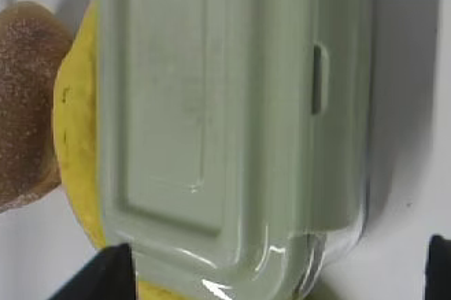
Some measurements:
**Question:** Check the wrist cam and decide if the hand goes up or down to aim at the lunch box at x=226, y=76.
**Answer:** Up

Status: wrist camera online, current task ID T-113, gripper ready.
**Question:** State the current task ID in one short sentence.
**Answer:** The current task ID is T-113.

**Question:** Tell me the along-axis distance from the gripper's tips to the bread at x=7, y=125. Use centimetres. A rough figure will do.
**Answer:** 20 cm

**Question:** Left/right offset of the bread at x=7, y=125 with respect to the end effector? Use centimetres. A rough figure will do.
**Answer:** Left by 12 cm

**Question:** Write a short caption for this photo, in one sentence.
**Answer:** A pale green lidded container lies on a white surface beside a yellow object and a brown, bread-like item.

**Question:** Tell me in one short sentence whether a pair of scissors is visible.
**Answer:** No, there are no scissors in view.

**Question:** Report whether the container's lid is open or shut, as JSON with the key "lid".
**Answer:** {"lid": "shut"}

